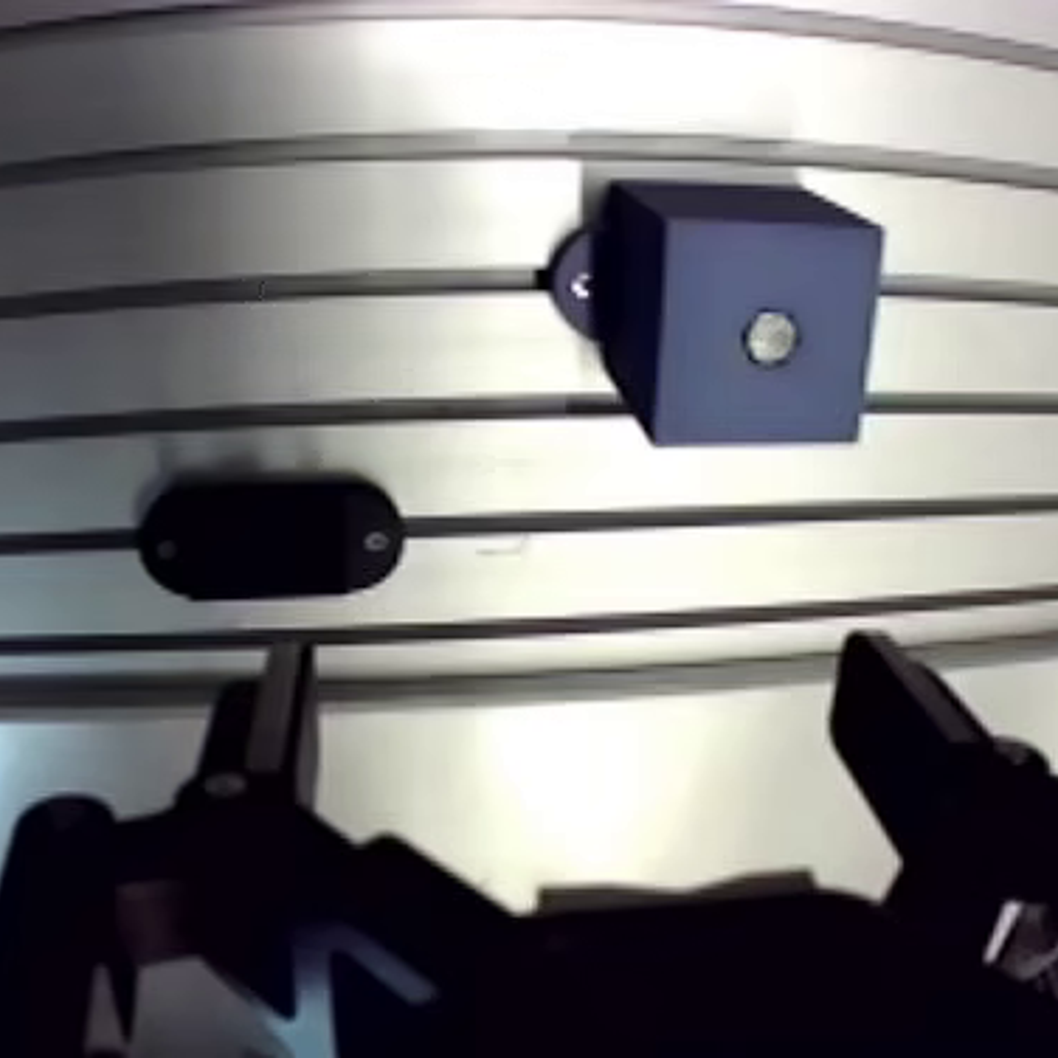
Does the black oval block at 249,538 appear to the left or to the right of the dark blue block at 716,254 in the frame?
left
Is the width of the black oval block at 249,538 larger than 3 cm? Answer yes or no.
yes
Which direction in the image, down or up, should the dark blue block at 716,254 be moved toward the black oval block at 249,538?
down
